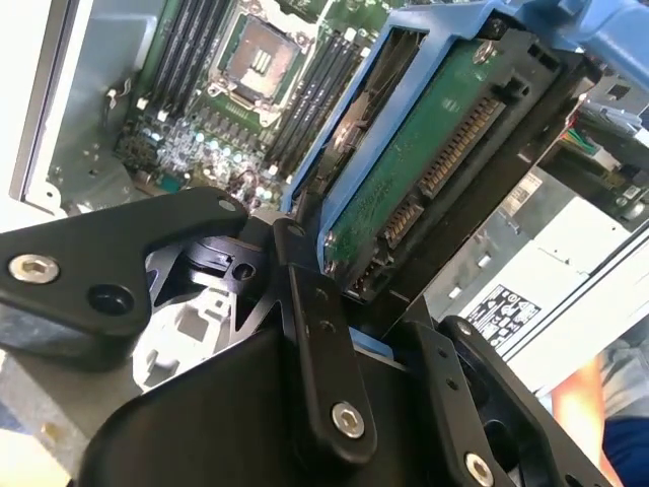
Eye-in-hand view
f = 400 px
Which is nearer to us in this shot, the spot at 569,149 or the spot at 133,162?
The spot at 569,149.
In terms of distance to the camera, which is greater: the spot at 585,393 or the spot at 344,17?
The spot at 585,393 lies farther out.
Does the spot at 435,378 appear deeper in the image than the spot at 242,316?
No.
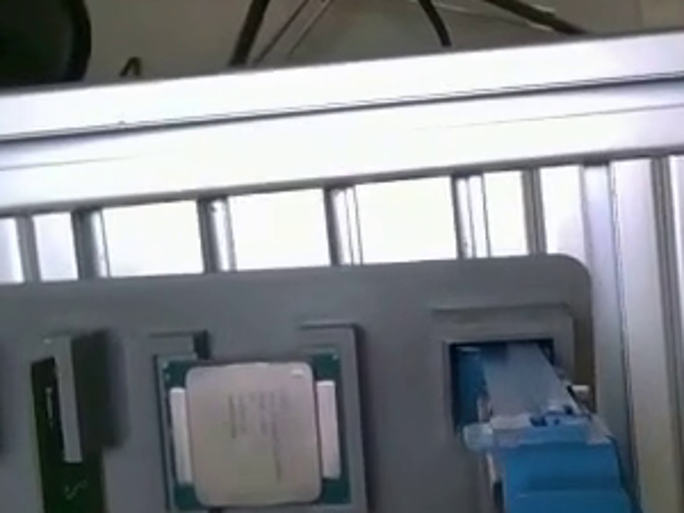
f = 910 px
Which is nearer to us in this shot, the spot at 520,381 or the spot at 363,156?
The spot at 520,381.
In terms of distance to the camera, which is greater: the spot at 336,108 or the spot at 502,3?
The spot at 502,3 lies farther out.
Does the spot at 181,44 appear deeper in the image than the spot at 562,231?
Yes.
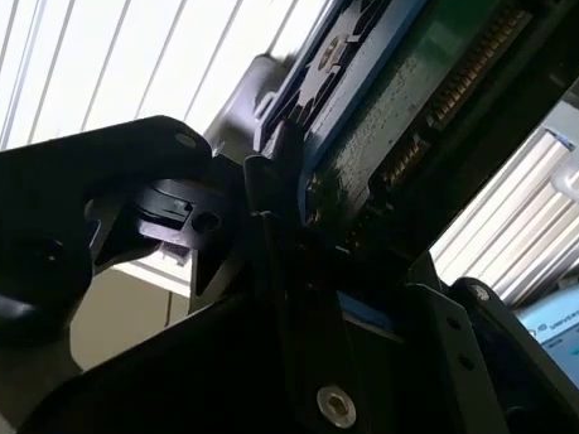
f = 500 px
Which is nearer to us in this shot, the spot at 5,252 or the spot at 488,208?
The spot at 5,252.
In terms of distance to the camera, which is greater: the spot at 193,184 or the spot at 307,371?
The spot at 193,184 lies farther out.
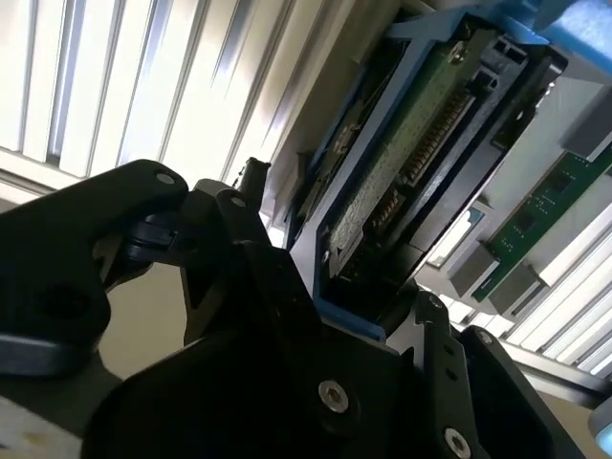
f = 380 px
Which is nearer to us in this shot, the spot at 337,62 or the spot at 500,349?
The spot at 500,349.
In terms of distance to the camera, which is greater: the spot at 563,98 or the spot at 519,81?
The spot at 563,98 lies farther out.
